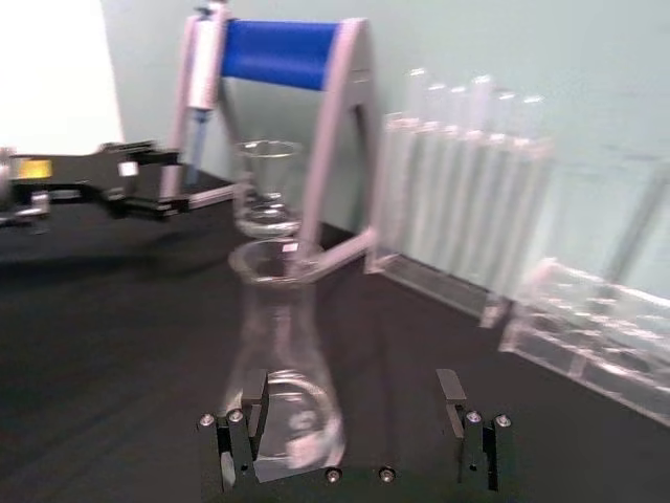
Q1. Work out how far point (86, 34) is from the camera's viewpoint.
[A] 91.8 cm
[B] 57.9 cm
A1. A

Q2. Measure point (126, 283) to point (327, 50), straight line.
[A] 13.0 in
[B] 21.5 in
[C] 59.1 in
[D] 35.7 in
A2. A

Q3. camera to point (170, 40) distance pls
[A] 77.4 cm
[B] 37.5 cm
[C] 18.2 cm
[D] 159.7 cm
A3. A

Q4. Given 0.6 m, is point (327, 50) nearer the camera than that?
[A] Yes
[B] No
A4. A

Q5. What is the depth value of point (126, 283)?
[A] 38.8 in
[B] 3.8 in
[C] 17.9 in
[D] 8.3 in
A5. C

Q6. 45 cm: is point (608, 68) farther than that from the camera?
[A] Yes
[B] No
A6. B

